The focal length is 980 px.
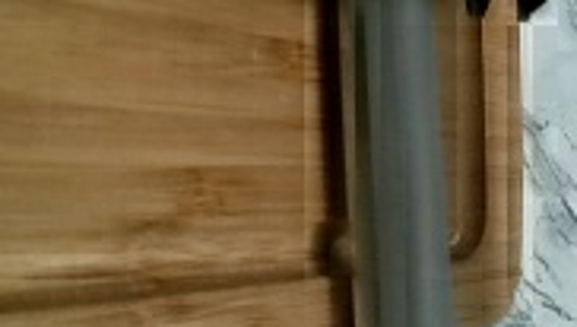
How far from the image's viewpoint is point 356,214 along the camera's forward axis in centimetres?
15.5

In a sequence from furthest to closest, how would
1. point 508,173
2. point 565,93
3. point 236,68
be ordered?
point 565,93 > point 508,173 > point 236,68

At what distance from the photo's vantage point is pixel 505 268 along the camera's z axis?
0.20 m

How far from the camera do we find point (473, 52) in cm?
20.4

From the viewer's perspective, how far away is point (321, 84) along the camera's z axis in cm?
16.6

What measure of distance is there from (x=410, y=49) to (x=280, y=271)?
0.133 ft

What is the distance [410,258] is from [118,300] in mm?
46

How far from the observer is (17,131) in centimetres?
12.2

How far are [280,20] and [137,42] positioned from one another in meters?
0.03

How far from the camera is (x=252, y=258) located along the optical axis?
149 mm

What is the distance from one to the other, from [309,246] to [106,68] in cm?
4.6

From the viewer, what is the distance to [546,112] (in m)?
0.27

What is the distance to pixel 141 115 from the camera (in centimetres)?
13.7

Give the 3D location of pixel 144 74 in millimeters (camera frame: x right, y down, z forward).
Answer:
(-20, -12, 138)

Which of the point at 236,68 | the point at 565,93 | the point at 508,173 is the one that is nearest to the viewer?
the point at 236,68

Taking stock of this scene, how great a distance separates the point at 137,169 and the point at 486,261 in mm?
87

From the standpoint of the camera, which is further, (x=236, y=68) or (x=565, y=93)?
(x=565, y=93)

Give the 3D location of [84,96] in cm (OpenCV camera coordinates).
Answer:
(-2.7, -0.9, 13.0)

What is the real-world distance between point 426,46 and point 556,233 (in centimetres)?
12.2

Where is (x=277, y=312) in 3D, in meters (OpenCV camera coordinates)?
(-0.002, 0.023, 0.150)

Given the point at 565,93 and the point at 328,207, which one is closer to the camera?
the point at 328,207

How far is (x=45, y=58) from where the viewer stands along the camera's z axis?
0.13 m
